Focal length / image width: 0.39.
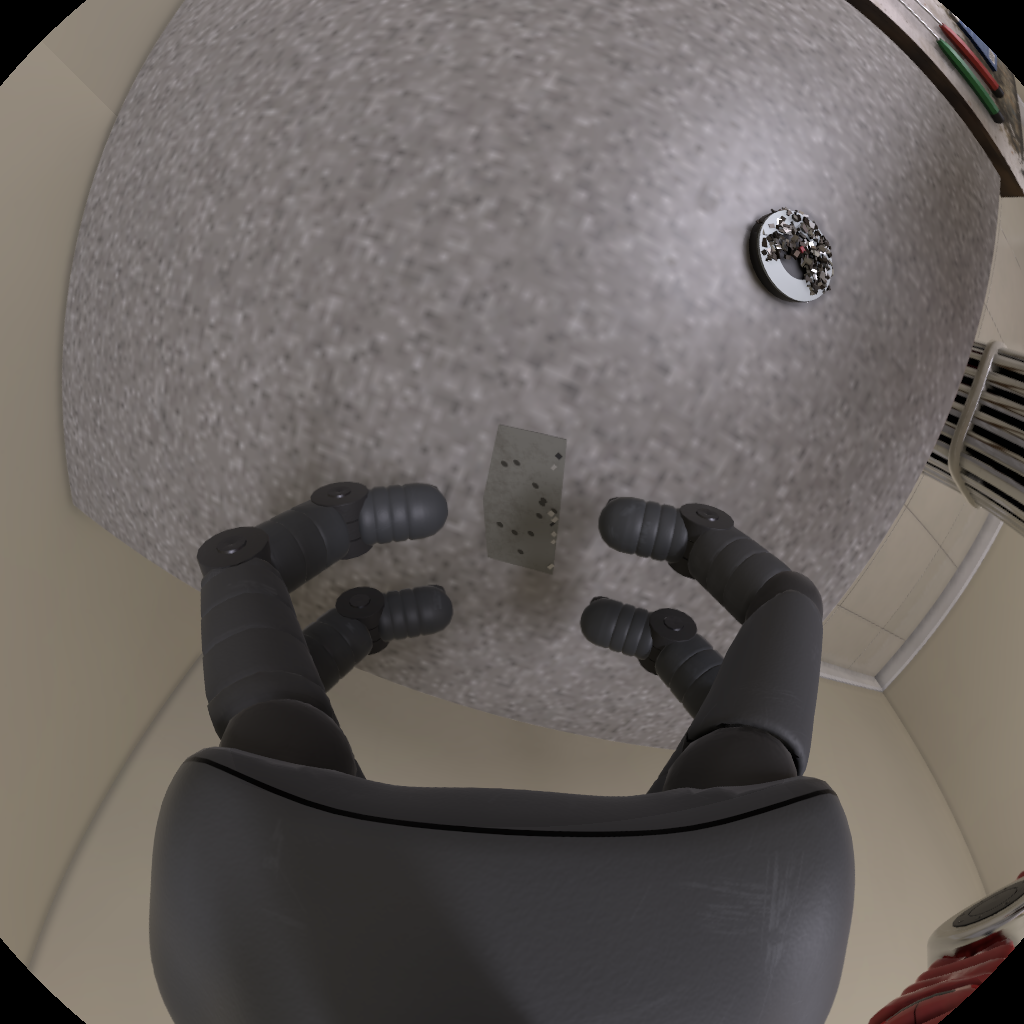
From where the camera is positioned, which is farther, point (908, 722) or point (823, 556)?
point (908, 722)

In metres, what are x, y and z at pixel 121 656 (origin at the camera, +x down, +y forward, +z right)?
(0.156, 0.265, -0.421)

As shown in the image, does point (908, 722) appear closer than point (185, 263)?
No

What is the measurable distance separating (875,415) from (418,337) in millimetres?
209

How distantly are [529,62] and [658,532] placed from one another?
0.579 ft

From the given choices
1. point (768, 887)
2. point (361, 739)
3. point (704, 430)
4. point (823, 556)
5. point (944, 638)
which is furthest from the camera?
point (944, 638)

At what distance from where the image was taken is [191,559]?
18.6 cm

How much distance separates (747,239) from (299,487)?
0.21m

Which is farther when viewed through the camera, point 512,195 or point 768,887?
point 512,195

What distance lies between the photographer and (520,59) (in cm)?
8.0

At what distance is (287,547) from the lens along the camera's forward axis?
79mm

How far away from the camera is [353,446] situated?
0.502 feet

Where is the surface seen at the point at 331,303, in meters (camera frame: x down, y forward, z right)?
(-0.079, 0.127, -0.068)

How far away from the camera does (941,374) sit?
4.59 inches

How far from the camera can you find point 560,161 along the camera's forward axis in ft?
0.34

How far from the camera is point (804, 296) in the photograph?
4.30 inches

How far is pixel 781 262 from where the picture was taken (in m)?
0.11

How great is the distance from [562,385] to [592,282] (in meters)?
0.04

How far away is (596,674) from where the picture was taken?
0.20m

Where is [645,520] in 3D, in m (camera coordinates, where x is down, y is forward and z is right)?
(0.002, 0.102, 0.035)

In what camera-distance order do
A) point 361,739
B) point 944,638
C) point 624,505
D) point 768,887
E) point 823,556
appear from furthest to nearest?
point 944,638 → point 361,739 → point 823,556 → point 624,505 → point 768,887

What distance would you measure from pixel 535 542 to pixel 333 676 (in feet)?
0.32

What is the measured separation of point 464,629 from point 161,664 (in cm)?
47.4
